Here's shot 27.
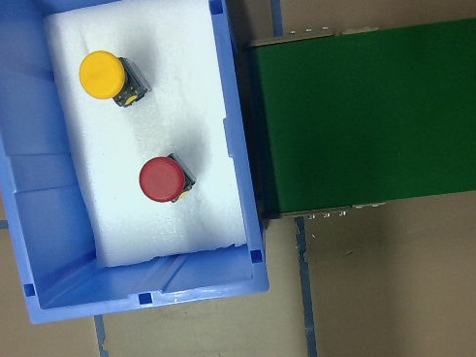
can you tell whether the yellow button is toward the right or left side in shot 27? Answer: Left.
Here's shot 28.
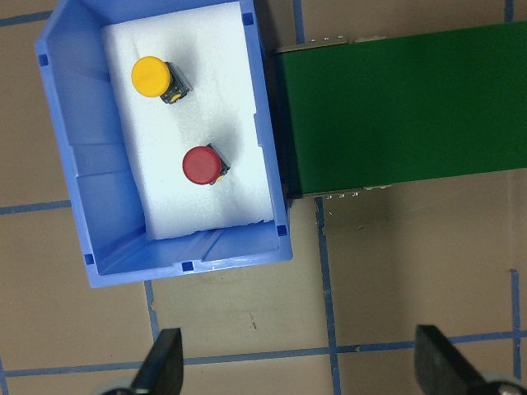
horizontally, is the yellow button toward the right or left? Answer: Left.
